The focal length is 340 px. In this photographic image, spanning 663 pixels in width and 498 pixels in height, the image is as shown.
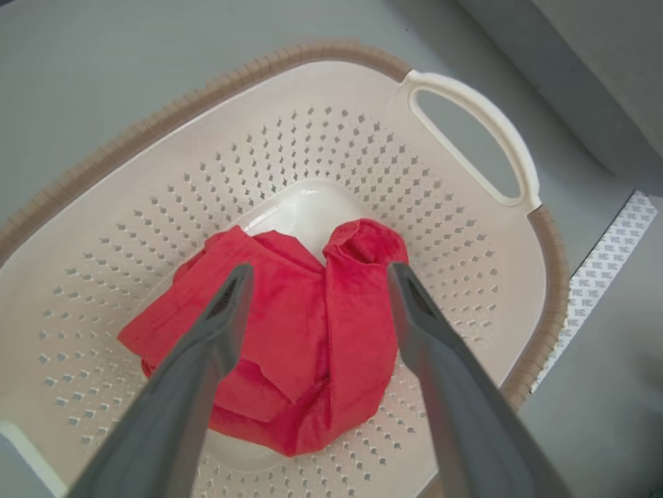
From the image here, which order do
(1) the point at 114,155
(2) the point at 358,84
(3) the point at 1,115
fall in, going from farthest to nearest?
(3) the point at 1,115
(2) the point at 358,84
(1) the point at 114,155

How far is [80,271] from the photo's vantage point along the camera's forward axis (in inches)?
7.22

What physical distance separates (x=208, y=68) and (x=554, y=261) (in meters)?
0.342

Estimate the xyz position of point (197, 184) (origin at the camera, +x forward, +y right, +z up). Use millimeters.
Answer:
(220, -88, 42)

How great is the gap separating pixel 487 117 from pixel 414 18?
0.315 meters

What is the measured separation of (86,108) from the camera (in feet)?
0.969

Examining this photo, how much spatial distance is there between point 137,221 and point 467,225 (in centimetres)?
20.9

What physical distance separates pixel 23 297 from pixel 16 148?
19.5 centimetres

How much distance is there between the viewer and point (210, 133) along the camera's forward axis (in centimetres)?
19.9

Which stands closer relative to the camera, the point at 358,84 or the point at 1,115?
the point at 358,84

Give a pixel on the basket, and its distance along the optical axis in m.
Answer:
(81, 277), 0.186 m

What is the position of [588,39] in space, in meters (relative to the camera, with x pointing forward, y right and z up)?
(0.285, 0.215, 0.176)

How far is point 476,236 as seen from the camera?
0.733 ft

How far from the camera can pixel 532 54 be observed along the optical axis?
1.074 ft

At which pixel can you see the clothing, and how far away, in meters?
(302, 332), 0.218 meters

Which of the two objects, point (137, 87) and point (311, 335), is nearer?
point (311, 335)

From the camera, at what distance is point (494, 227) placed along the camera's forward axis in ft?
0.691

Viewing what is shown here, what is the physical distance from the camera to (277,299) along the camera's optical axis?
220 mm

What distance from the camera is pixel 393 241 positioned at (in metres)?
0.241
